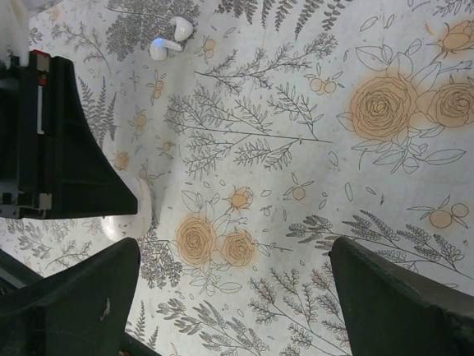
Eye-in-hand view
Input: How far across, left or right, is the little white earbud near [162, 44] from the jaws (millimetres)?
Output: Around 65 millimetres left.
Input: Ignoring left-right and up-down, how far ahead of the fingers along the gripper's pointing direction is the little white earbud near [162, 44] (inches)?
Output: The little white earbud near [162, 44]: 8.8 inches.
